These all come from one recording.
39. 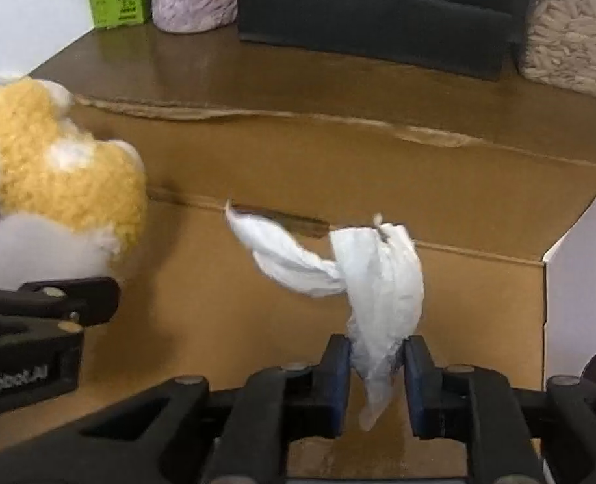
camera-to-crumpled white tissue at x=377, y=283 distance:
14.0 cm
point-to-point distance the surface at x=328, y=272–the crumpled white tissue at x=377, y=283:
2.0 cm
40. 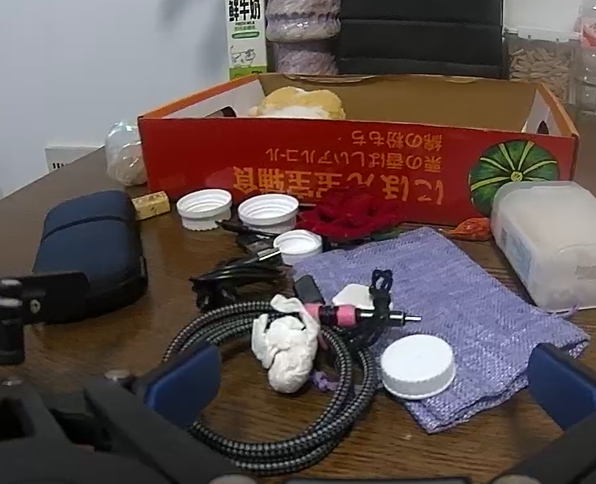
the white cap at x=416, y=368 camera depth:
18.1 cm
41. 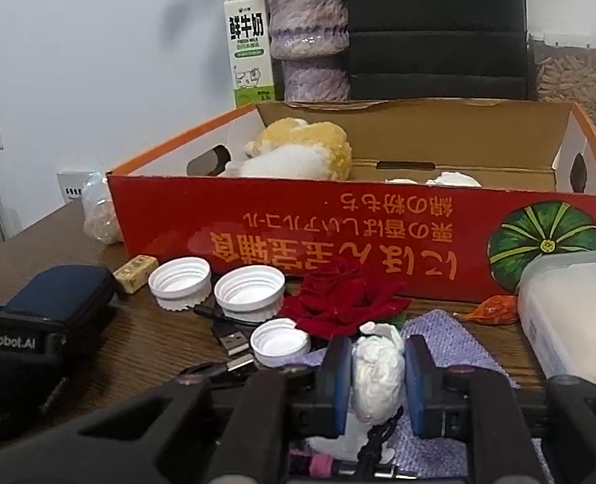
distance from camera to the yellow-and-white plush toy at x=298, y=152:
39.4 cm
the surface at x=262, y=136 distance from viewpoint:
46.1 cm
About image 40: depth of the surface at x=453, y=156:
29.7 cm
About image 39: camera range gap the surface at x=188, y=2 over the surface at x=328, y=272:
30.0 cm
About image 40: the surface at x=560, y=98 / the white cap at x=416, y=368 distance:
62.6 cm
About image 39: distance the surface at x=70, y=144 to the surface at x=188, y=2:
33.5 cm
